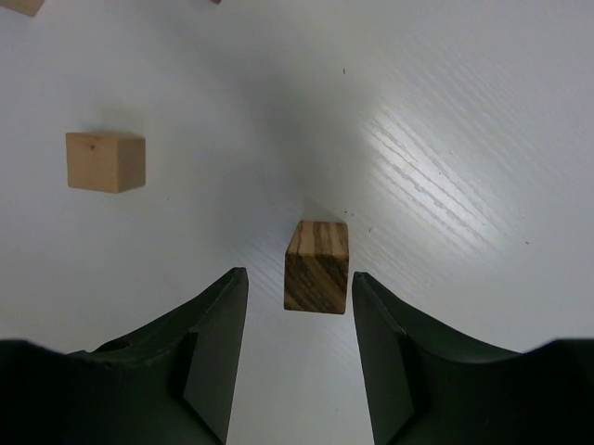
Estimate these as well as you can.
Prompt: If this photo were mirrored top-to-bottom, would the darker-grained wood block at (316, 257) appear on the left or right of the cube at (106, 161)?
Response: right

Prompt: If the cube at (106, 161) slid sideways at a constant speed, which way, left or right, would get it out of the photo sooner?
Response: left

